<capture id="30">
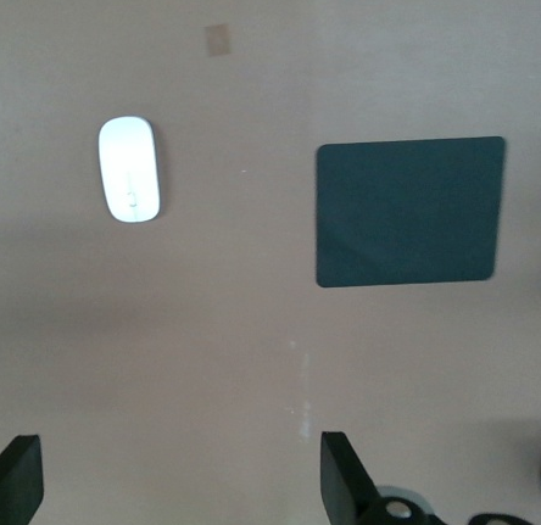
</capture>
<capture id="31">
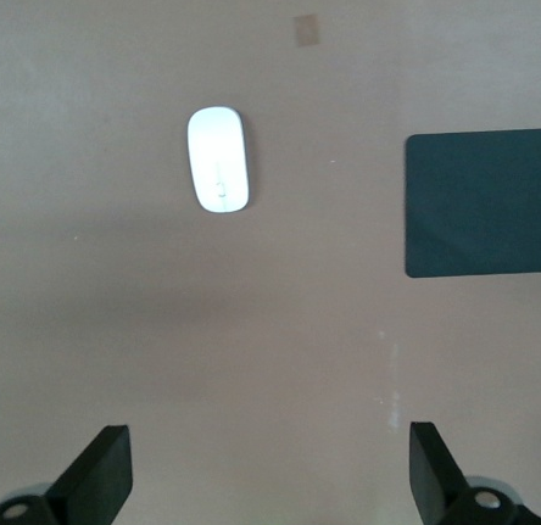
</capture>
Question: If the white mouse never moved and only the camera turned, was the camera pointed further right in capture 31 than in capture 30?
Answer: no

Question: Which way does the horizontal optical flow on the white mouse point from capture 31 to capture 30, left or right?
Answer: left

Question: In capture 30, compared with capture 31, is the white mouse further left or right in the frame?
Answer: left

